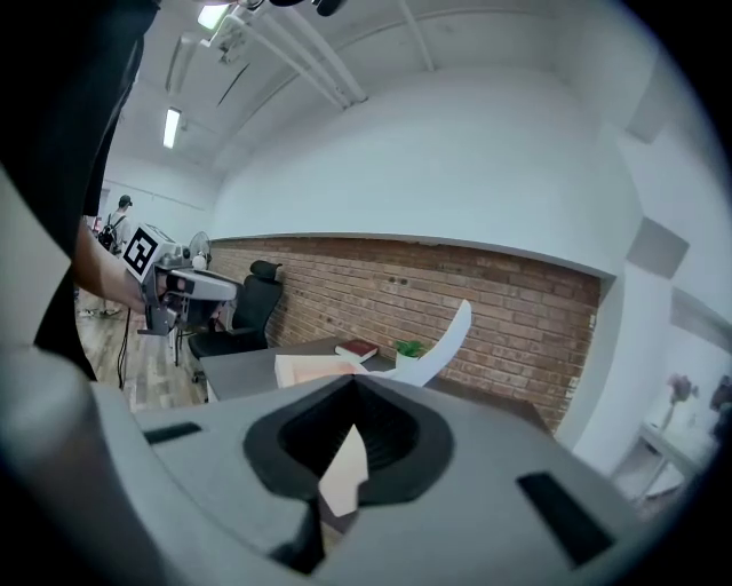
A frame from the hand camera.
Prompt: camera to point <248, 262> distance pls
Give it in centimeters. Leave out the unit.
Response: 197.4

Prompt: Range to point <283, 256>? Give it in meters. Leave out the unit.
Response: 1.575

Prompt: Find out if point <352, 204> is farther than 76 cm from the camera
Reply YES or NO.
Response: YES

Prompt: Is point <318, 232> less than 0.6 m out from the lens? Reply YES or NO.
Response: NO

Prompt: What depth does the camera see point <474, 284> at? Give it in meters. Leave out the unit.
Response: 0.760

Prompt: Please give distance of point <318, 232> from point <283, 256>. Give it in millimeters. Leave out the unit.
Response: 612

